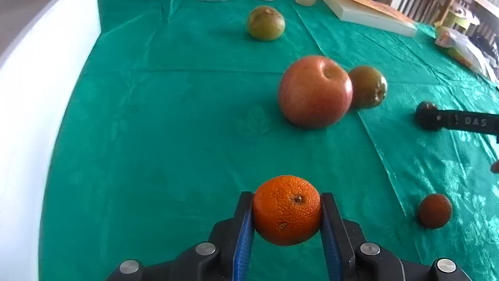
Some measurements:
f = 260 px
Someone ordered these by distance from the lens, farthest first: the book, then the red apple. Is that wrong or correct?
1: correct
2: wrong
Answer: 1: correct
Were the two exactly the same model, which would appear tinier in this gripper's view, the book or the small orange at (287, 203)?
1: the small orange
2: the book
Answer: 2: the book
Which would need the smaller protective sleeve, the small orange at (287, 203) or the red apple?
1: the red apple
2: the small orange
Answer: 2: the small orange
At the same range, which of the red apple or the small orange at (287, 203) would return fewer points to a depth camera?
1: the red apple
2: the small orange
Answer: 2: the small orange
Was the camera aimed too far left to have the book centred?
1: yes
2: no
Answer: 1: yes
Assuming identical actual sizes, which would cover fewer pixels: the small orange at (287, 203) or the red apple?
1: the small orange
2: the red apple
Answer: 2: the red apple
